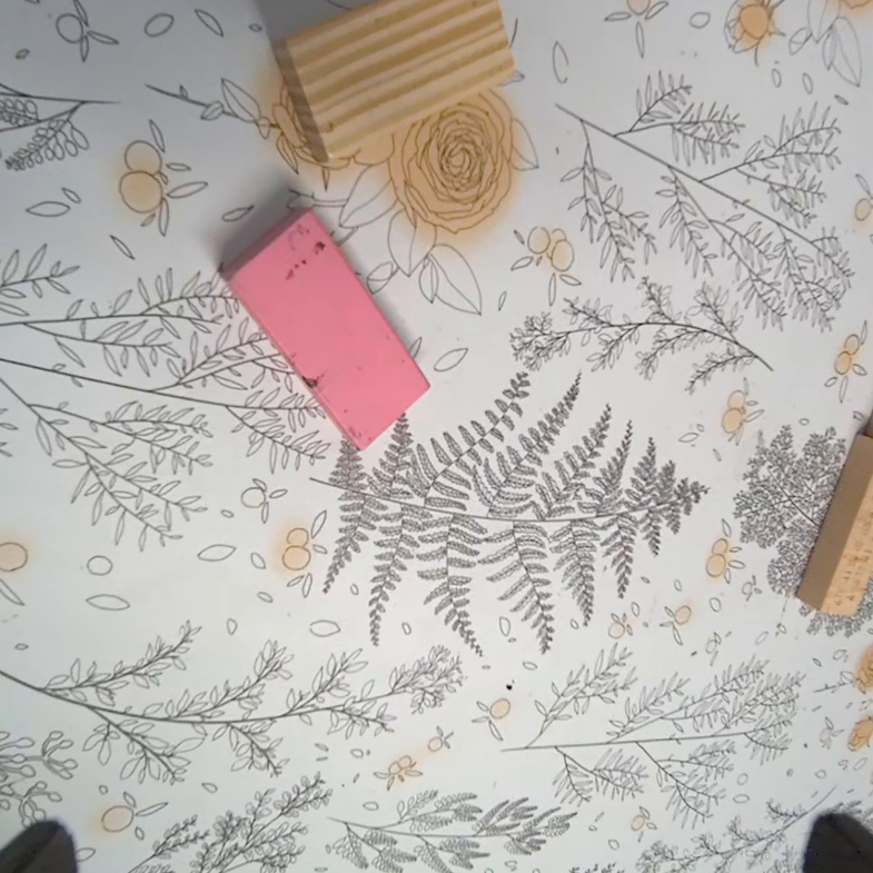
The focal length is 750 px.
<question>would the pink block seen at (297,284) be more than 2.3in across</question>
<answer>no</answer>
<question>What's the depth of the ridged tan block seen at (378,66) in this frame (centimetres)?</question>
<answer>About 19.3cm from the camera.</answer>
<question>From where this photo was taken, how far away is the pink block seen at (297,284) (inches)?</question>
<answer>Around 7.8in.</answer>
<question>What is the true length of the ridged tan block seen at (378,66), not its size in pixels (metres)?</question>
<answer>Estimated 0.062m.</answer>
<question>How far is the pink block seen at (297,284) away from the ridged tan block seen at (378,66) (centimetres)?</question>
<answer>Somewhere around 5.6cm.</answer>
